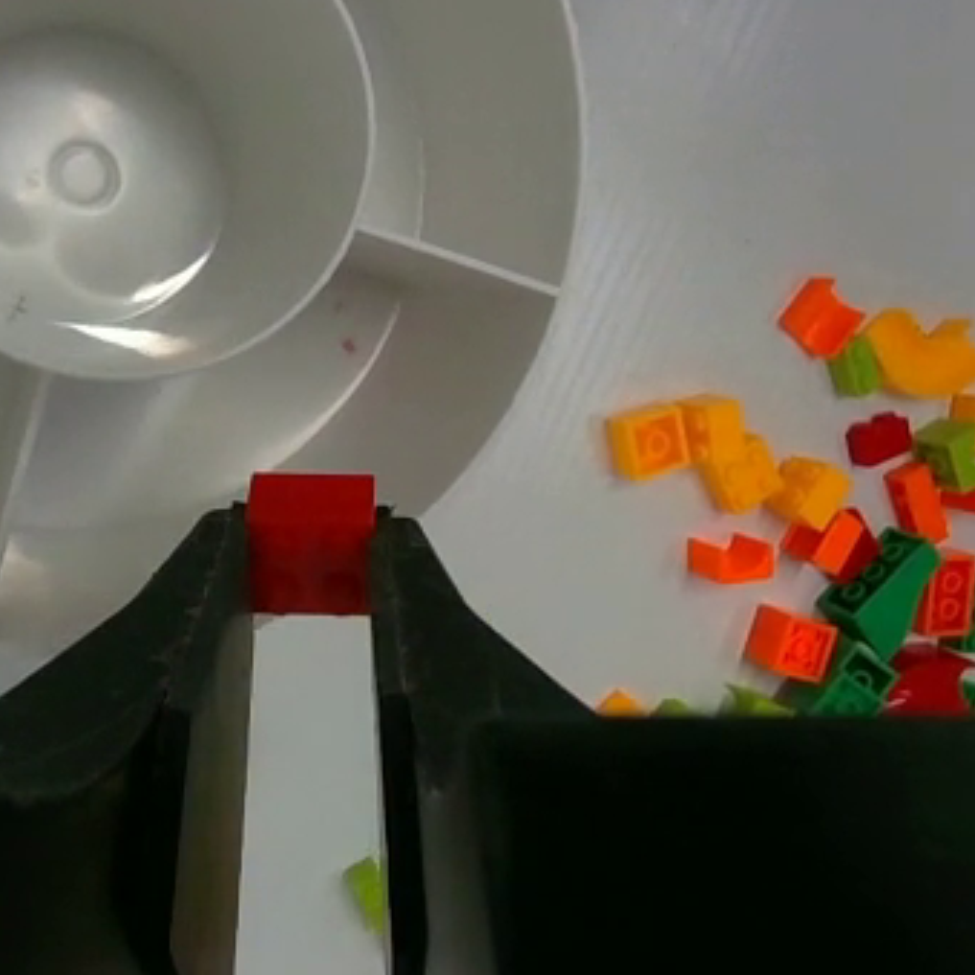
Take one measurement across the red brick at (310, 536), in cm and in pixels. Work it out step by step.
Physical span ≈ 1.8 cm
Opposite edges: (310, 475), (310, 614)
Apparent span = 614 - 475 = 139 px
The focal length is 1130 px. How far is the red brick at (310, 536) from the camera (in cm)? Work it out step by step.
Distance from the camera = focal length × physical span / apparent span = 1130 × 1.8 / 139 = 14.6 cm
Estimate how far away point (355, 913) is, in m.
0.285
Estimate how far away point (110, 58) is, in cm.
21.8
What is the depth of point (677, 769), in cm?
3.3
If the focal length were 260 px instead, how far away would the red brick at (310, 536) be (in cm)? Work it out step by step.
Distance from the camera = focal length × physical span / apparent span = 260 × 1.8 / 139 = 3.4 cm
